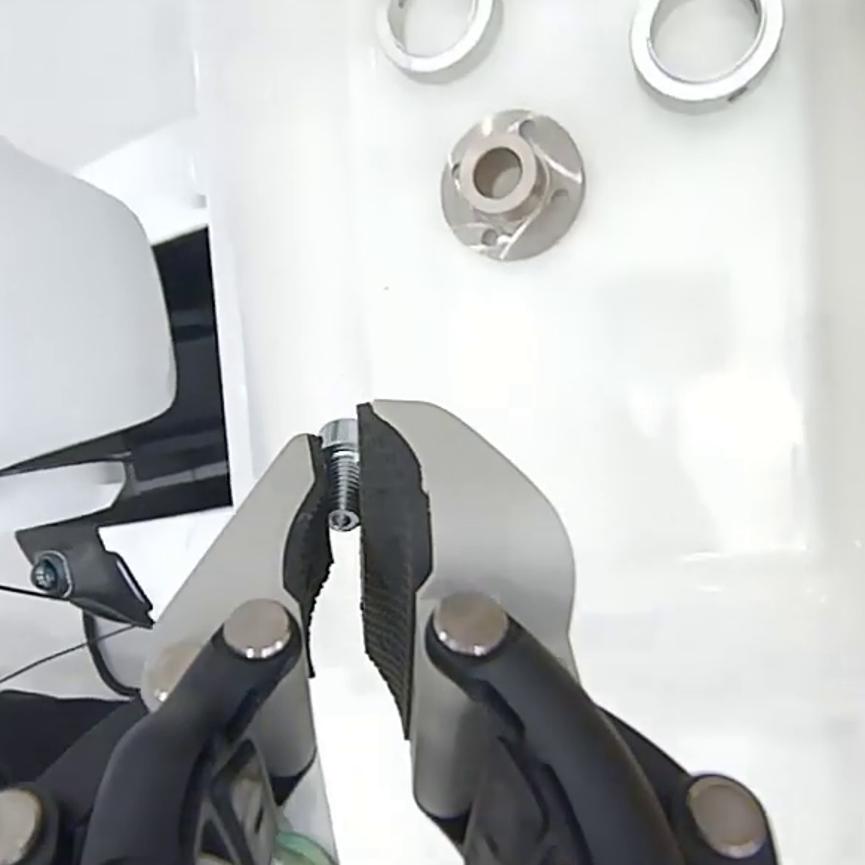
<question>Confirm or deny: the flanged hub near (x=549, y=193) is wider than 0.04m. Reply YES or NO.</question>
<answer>YES</answer>
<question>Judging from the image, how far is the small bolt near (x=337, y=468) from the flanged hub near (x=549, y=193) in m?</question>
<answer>0.178</answer>
